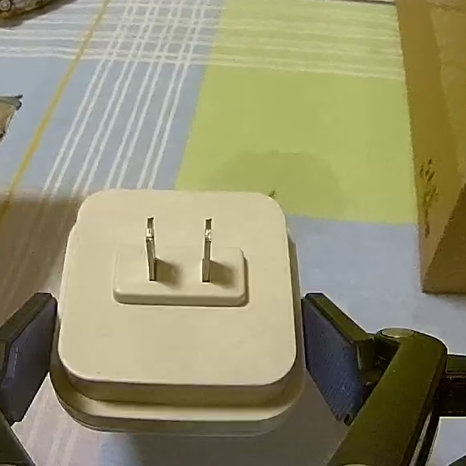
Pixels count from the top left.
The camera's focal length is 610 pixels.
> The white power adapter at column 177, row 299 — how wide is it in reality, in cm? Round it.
For the white power adapter at column 177, row 299, the width is 5 centimeters.
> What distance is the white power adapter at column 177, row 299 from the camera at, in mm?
The white power adapter at column 177, row 299 lies at roughly 126 millimeters from the camera.
